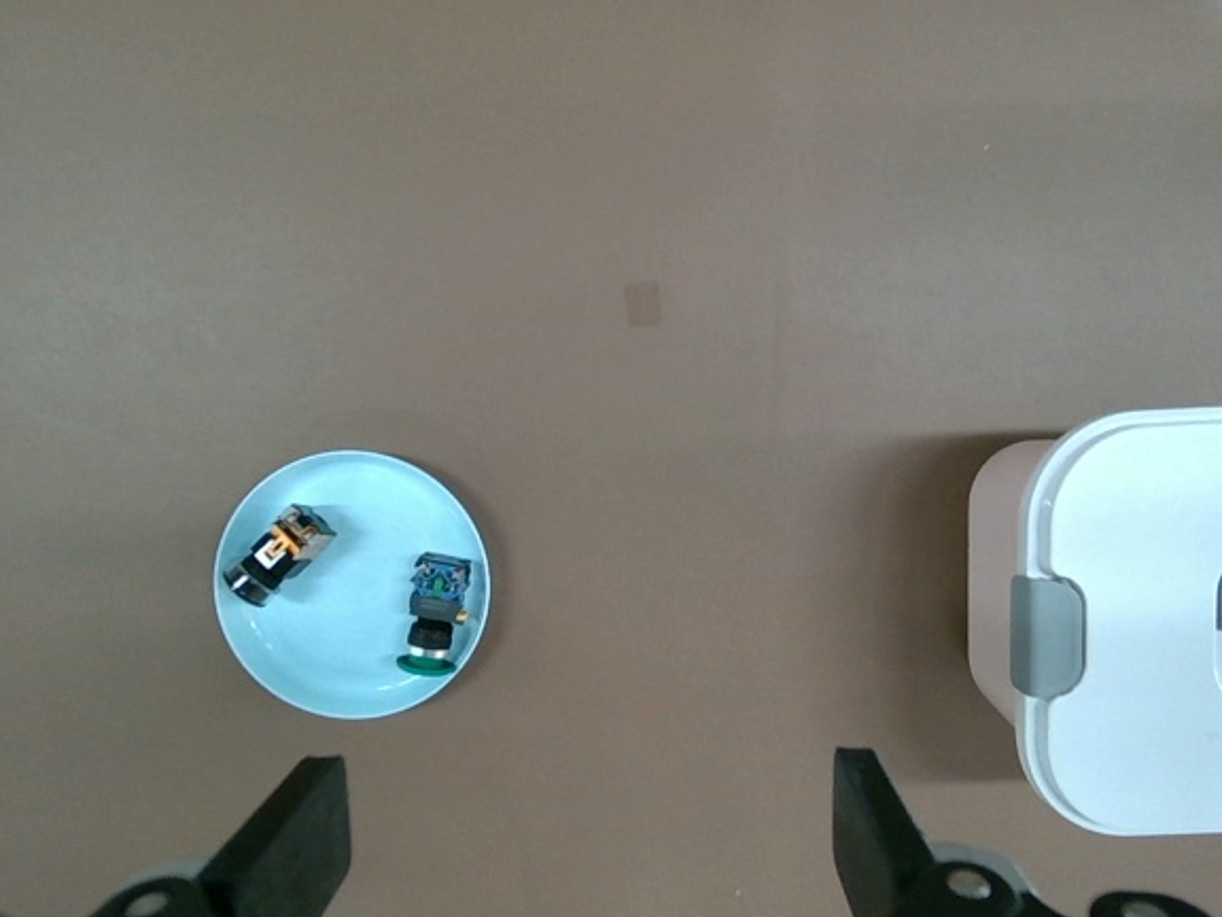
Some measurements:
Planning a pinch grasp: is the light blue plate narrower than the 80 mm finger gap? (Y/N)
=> N
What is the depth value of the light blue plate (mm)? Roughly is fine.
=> 572 mm
